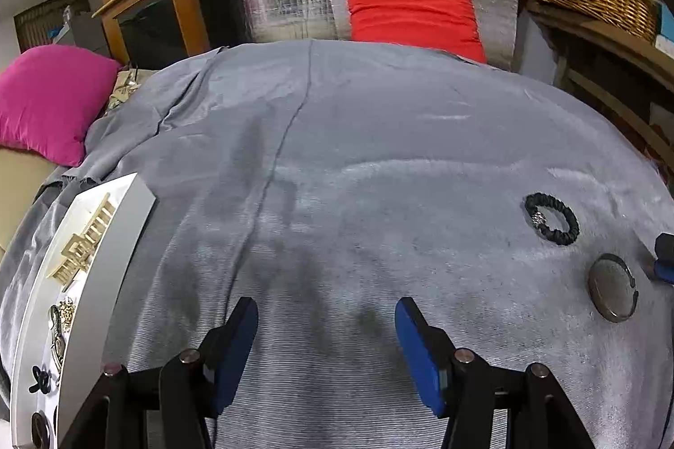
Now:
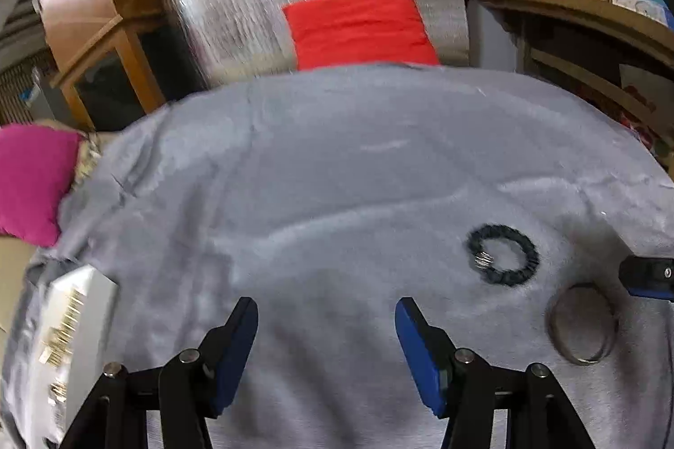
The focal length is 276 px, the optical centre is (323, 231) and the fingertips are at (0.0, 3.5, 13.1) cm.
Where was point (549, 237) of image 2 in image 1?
[586, 214]
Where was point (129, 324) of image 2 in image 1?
[171, 237]
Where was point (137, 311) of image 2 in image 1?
[184, 224]
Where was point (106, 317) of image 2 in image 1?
[142, 230]
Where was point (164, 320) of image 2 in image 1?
[219, 233]
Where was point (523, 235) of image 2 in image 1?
[567, 207]
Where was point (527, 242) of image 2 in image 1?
[570, 213]
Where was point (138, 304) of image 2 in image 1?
[186, 218]
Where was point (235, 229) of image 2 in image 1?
[303, 161]
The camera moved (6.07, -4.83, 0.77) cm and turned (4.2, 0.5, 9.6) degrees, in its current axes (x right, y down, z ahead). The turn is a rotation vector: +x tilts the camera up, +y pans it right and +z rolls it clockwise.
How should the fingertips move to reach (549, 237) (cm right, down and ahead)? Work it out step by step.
Match in image 1: (586, 214)
Lens distortion: too large to triangulate
Estimated depth ≈ 17.0 cm
Right of the camera ≈ 18.5 cm
Down from the camera ≈ 0.5 cm
From the fingertips = (right, down, depth) - fingertips = (18.5, 0.5, 17.0) - (0.0, 3.5, 13.1) = (18.5, -3.0, 3.9) cm
Between the fingers? no
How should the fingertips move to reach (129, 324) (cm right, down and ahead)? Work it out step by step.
Match in image 1: (171, 237)
Lens distortion: too large to triangulate
Estimated depth ≈ 22.2 cm
Right of the camera ≈ -20.2 cm
Down from the camera ≈ 9.7 cm
From the fingertips = (right, down, depth) - fingertips = (-20.2, 9.7, 22.2) - (0.0, 3.5, 13.1) = (-20.2, 6.2, 9.1) cm
Between the fingers? no
